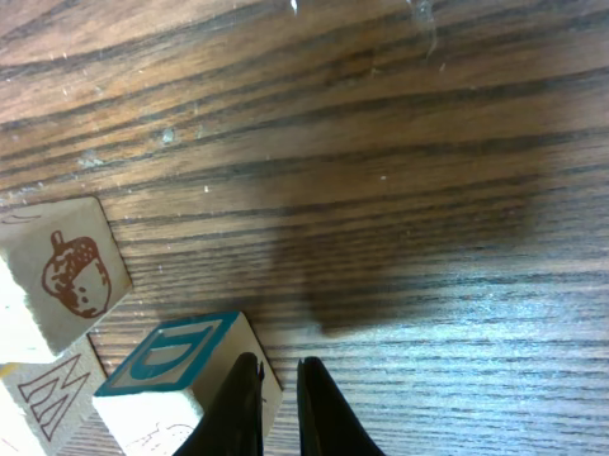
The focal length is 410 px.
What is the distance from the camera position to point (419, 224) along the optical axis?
0.088 m

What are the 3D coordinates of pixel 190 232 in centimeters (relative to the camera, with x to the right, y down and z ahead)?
(-2.9, 0.1, 10.4)

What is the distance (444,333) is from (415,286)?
0.55 inches

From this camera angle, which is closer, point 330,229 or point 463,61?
point 463,61

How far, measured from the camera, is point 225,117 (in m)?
0.089

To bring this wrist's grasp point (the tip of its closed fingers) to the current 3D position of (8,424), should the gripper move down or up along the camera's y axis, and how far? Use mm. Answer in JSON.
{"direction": "down", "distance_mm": 20}

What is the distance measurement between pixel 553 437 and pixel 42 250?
0.421 ft

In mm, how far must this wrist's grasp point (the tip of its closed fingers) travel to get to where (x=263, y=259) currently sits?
28

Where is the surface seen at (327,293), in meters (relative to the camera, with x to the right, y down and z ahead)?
(0.006, 0.016, 0.101)

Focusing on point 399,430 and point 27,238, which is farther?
point 399,430

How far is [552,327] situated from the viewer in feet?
0.294

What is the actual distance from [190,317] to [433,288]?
0.217 ft

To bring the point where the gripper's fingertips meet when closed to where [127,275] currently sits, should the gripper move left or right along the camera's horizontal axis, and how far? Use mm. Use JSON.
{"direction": "left", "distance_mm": 47}

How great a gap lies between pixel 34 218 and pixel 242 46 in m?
0.065

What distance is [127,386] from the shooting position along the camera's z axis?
3.69 inches

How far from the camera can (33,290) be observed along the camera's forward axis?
0.288ft

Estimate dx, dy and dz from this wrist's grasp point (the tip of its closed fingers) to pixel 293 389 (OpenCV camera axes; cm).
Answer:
(0.0, 1.2, 2.3)

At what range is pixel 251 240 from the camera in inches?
3.95

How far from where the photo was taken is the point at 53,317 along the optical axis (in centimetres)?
9.2

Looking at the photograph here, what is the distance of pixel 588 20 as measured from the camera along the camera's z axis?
67 millimetres

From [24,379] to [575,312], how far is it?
13.7 cm

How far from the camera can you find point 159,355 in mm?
102

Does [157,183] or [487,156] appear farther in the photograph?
[157,183]

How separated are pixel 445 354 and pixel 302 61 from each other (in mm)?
74

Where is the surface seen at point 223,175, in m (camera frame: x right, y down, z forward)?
(-0.019, -0.012, 0.095)
